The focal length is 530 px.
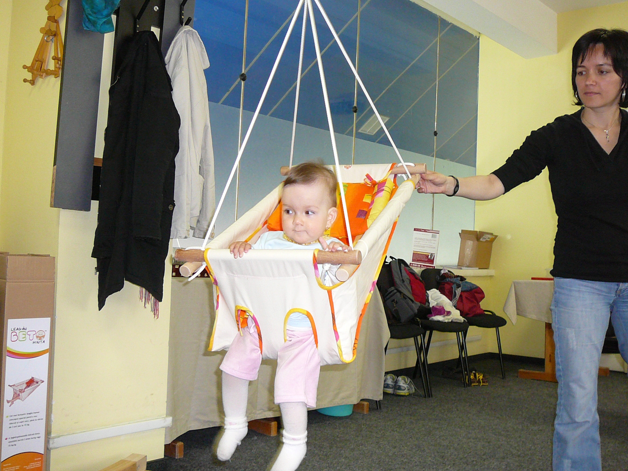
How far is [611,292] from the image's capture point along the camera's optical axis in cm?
149

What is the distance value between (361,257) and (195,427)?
5.67 feet

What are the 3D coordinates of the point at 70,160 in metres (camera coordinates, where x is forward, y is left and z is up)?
(2.05, 0.93, 0.29)

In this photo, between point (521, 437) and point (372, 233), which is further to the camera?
point (521, 437)

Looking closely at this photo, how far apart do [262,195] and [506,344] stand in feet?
10.2

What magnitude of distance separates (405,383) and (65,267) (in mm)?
2473

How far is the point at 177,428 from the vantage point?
2.43m

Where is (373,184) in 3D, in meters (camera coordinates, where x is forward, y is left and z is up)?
(1.97, -0.22, 0.19)

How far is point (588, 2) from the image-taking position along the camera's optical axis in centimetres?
486

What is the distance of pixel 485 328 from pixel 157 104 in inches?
169

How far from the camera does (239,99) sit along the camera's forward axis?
3531 millimetres

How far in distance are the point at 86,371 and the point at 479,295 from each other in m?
3.27

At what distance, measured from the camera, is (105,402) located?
2161mm

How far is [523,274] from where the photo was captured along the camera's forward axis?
17.2 ft

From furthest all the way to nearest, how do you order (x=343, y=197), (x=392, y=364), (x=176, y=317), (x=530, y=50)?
(x=530, y=50) > (x=392, y=364) > (x=176, y=317) > (x=343, y=197)

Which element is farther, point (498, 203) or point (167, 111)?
point (498, 203)

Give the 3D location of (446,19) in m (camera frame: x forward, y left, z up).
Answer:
(5.37, -1.34, 2.20)

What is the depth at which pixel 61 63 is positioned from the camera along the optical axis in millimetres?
2157

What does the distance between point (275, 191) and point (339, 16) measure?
3.11 metres

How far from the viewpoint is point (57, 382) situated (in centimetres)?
204

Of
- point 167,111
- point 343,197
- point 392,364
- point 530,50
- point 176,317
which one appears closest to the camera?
point 343,197

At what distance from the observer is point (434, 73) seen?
5400 millimetres

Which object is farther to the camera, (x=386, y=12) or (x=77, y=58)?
(x=386, y=12)
